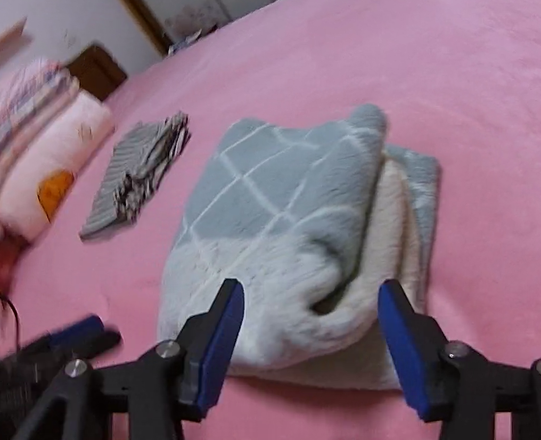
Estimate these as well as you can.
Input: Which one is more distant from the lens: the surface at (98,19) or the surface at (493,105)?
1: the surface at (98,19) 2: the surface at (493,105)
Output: 1
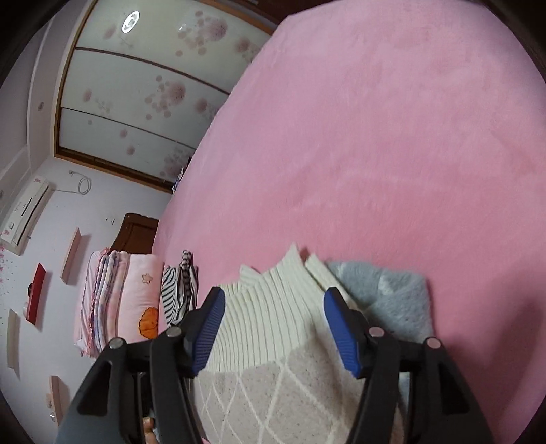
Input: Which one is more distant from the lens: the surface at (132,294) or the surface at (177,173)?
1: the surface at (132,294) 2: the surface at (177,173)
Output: 2
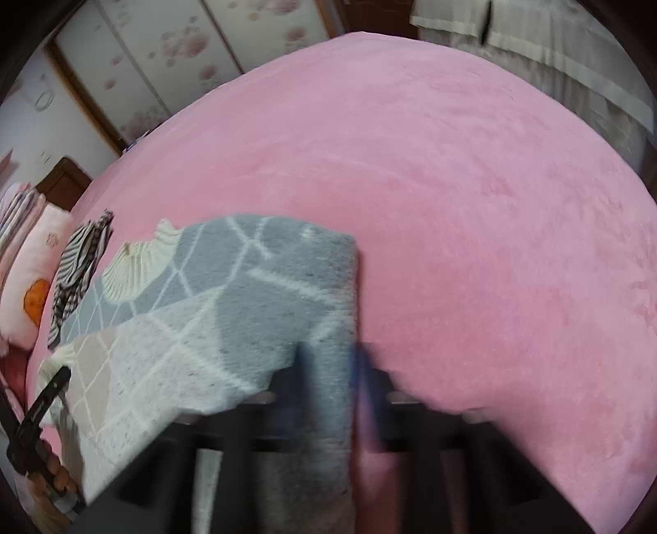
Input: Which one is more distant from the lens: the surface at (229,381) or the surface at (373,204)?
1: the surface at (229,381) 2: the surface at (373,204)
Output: 2
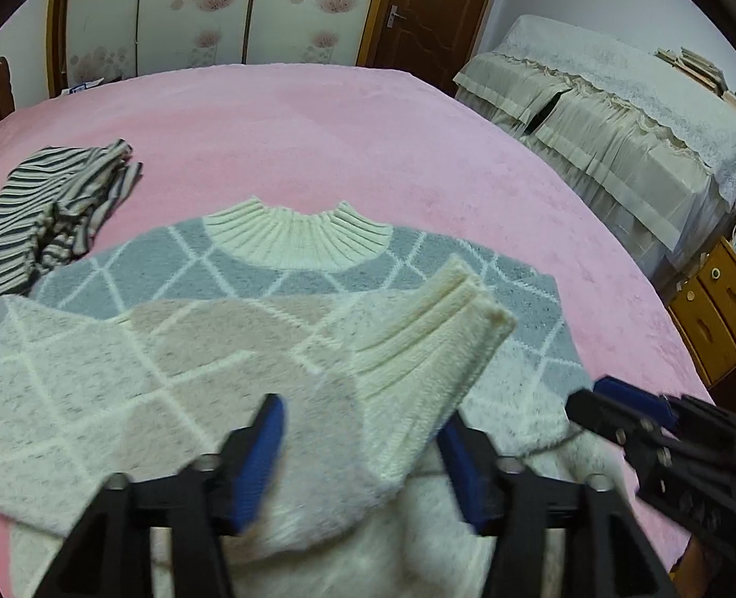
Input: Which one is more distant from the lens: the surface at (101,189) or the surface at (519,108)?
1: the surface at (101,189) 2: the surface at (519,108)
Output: 2
